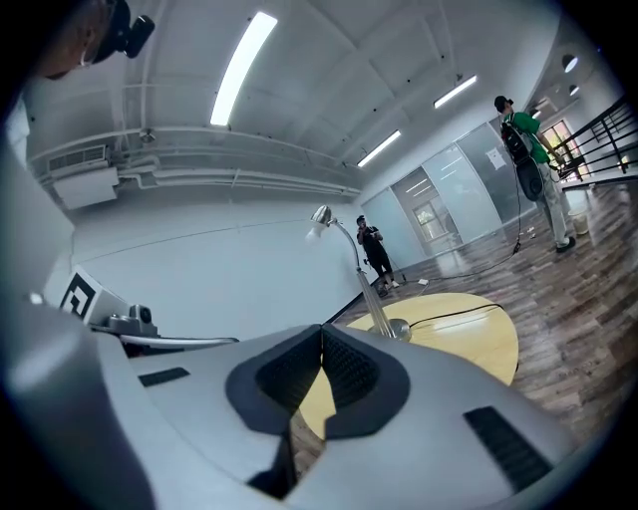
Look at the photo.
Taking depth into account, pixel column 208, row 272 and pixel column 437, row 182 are 5.352 meters apart.
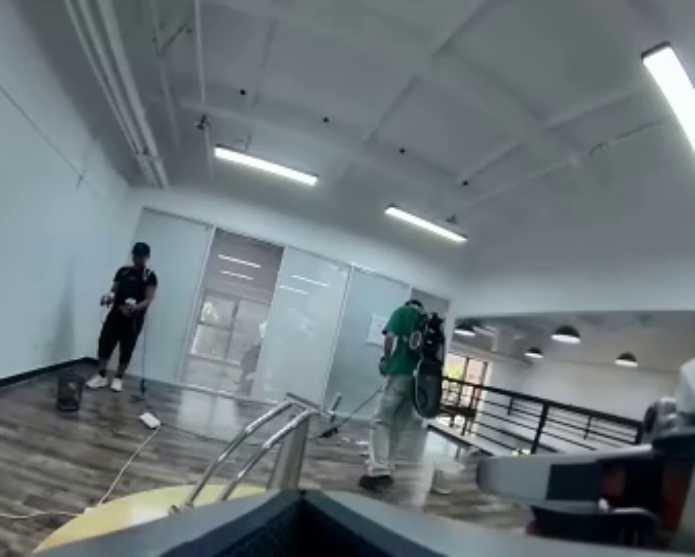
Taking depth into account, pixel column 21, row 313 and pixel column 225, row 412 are 2.408 meters apart.
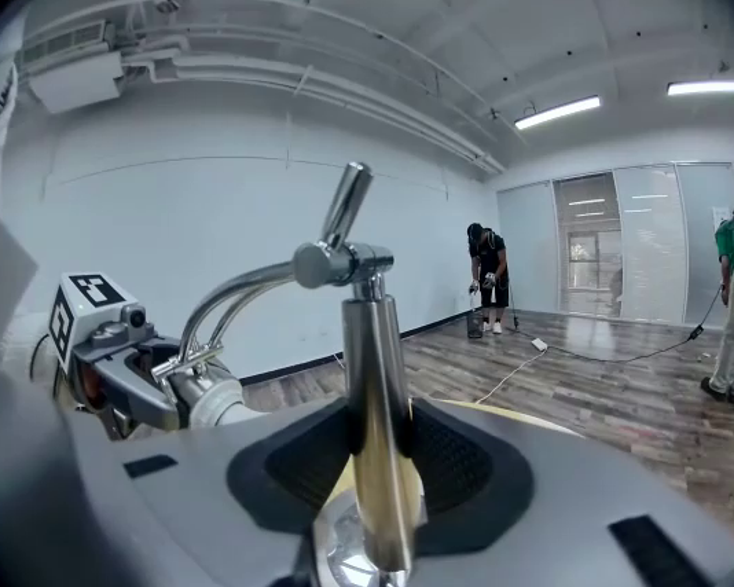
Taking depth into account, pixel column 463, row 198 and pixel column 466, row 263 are 1.236 meters apart.
